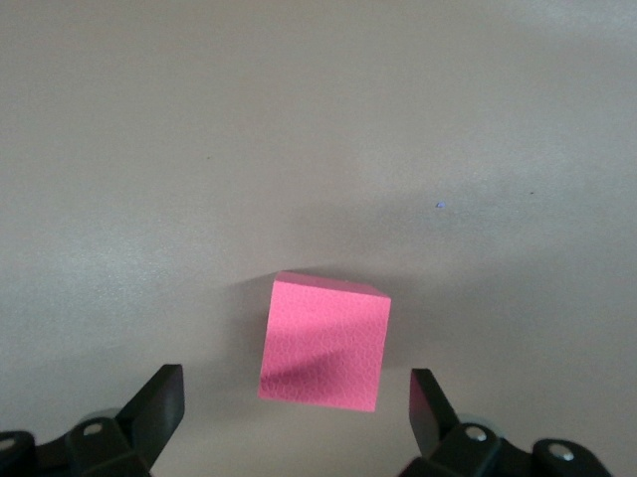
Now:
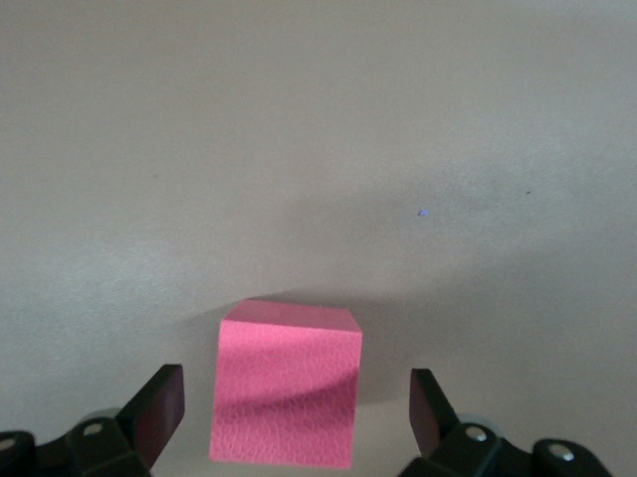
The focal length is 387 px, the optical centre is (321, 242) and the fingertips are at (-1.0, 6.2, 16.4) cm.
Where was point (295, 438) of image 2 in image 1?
[330, 383]
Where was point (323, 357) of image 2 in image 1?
[357, 317]
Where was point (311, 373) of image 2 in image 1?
[347, 330]
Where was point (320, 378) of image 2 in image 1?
[354, 334]
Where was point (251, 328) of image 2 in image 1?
[300, 288]
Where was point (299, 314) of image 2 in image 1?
[332, 284]
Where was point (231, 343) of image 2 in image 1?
[281, 300]
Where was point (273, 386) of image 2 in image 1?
[314, 338]
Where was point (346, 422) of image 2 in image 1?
[374, 372]
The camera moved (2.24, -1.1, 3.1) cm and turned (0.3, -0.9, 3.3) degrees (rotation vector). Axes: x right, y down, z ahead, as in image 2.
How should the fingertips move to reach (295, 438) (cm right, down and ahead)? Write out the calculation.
In image 1: (330, 383)
Lens distortion: small
Corrected for the turn = (330, 383) rotated by (-0.3, 0.9, -3.3) degrees = (344, 384)
Shift in y = 384 - 438 = -54 px
Pixels from centre = 384 - 242 = 142 px
Depth = (focal length * move down - pixels from centre * move ahead) / shift = (387 * (-1.1) - 142 * 3.1) / (-54) = (-425.7 - 440.2) / (-54) = -865.9 / (-54) = 16.0 cm
Right of the camera = (x - centre x) * depth / focal length = (295 - 321) * 16.0 / 387 = -1.1 cm
Down from the camera = (y - centre y) * depth / focal length = (438 - 242) * 16.0 / 387 = 8.1 cm
From the fingertips = (right, down, depth) - fingertips = (-1.1, 8.1, 16.0) - (-1.0, 6.2, 16.4) = (-0.1, 1.9, -0.4) cm
Would closing now pinch that exact spot? no
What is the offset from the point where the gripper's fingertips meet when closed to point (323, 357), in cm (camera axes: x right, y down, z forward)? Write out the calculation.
In image 1: (357, 317)
Lens distortion: small
Corrected for the turn = (357, 317) rotated by (-0.3, 0.9, -3.3) degrees = (368, 317)
Shift in x = 368 - 323 = 45 px
Pixels from centre = 368 - 321 = 47 px
Depth = (focal length * move right - pixels from centre * move ahead) / shift = (387 * 2.24 - 47 * 3.1) / 45 = (866.88 - 145.7) / 45 = 721.18 / 45 = 16.0 cm
Right of the camera = (x - centre x) * depth / focal length = (323 - 321) * 16.0 / 387 = 0.1 cm
Down from the camera = (y - centre y) * depth / focal length = (357 - 242) * 16.0 / 387 = 4.8 cm
From the fingertips = (right, down, depth) - fingertips = (0.1, 4.8, 16.0) - (-1.0, 6.2, 16.4) = (1.1, -1.4, -0.4) cm
Would closing now pinch that exact spot? maybe
